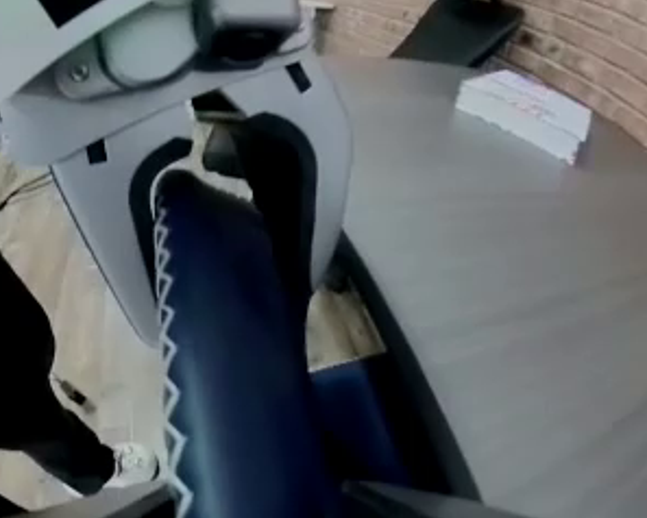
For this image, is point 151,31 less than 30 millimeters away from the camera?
No.
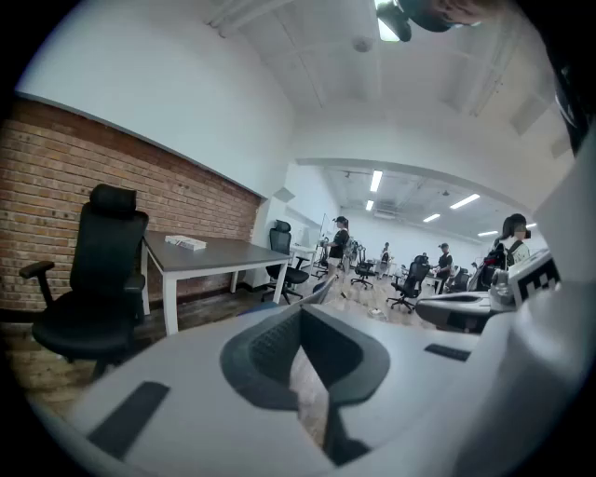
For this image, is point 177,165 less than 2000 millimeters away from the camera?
Yes.
